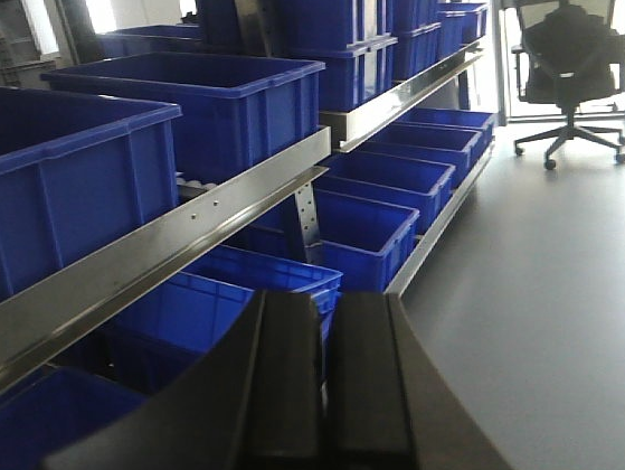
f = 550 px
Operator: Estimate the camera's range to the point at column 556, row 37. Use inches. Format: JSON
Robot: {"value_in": 115.3}
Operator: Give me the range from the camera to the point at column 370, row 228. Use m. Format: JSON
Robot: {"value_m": 1.853}
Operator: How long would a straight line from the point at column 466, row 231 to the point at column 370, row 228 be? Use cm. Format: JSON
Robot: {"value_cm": 81.6}
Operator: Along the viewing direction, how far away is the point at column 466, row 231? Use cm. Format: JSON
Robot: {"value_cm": 249.8}
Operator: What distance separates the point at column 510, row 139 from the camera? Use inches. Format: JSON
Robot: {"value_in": 148.7}
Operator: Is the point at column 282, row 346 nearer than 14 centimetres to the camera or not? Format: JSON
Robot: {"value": true}
